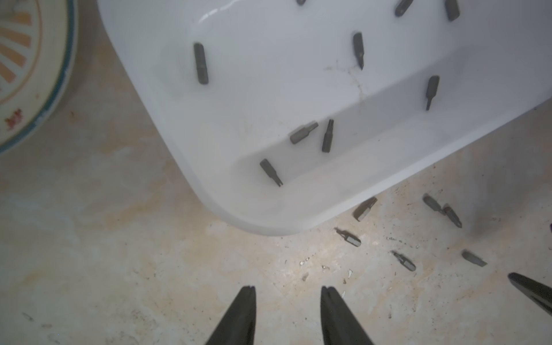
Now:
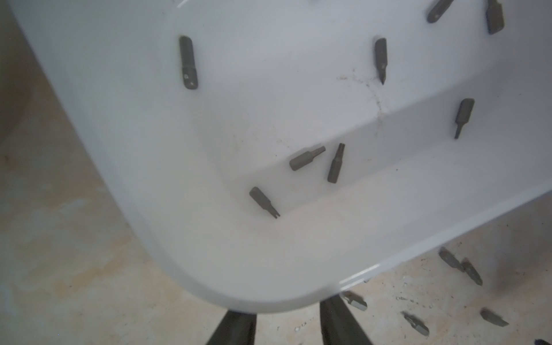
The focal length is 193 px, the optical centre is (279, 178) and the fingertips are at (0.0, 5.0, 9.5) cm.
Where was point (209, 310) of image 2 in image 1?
[229, 244]
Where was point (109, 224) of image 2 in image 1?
[149, 168]
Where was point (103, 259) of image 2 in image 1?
[145, 198]
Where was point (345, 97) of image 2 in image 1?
[332, 81]
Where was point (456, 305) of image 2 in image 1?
[440, 246]
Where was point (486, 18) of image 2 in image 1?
[445, 8]
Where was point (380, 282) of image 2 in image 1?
[372, 223]
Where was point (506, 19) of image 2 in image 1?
[461, 8]
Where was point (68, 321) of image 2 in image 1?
[116, 250]
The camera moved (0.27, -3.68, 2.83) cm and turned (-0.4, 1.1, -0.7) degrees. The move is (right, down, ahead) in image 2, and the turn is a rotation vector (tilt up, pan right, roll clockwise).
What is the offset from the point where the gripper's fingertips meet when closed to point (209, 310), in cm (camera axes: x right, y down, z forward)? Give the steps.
In image 1: (229, 244)
Lens distortion: small
Corrected for the turn = (229, 244) rotated by (0.4, -1.1, 0.7) degrees = (224, 242)
Disparity in y = 242 − 310 = -68 px
Pixels from centre = 242 − 178 = 64 px
Depth = (focal length × move down − pixels from centre × move ahead) / disparity = (193 × (-3.68) − 64 × 2.83) / (-68) = (-710.24 − 181.12) / (-68) = -891.36 / (-68) = 13.1 cm
Right of the camera ≈ -4.8 cm
Down from the camera ≈ 8.4 cm
From the fingertips = (right, down, depth) − fingertips = (-4.8, 8.4, 13.1) − (0.0, 5.0, 9.5) = (-4.8, 3.4, 3.6) cm
Would the fingertips close on that exact spot? no
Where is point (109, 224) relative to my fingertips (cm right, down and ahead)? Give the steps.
In image 1: (149, 168)
Lens distortion: small
Corrected for the turn = (149, 168) rotated by (0.4, -1.1, 0.7) degrees = (144, 165)
Disparity in y = 165 − 224 = -59 px
Pixels from centre = 165 − 178 = -13 px
Depth = (focal length × move down − pixels from centre × move ahead) / disparity = (193 × (-3.68) − (-13) × 2.83) / (-59) = (-710.24 − (-36.79)) / (-59) = -673.45 / (-59) = 11.4 cm
Right of the camera ≈ -10.1 cm
Down from the camera ≈ 2.5 cm
From the fingertips = (right, down, depth) − fingertips = (-10.1, 2.5, 11.4) − (0.0, 5.0, 9.5) = (-10.1, -2.5, 1.9) cm
Would the fingertips close on that exact spot? no
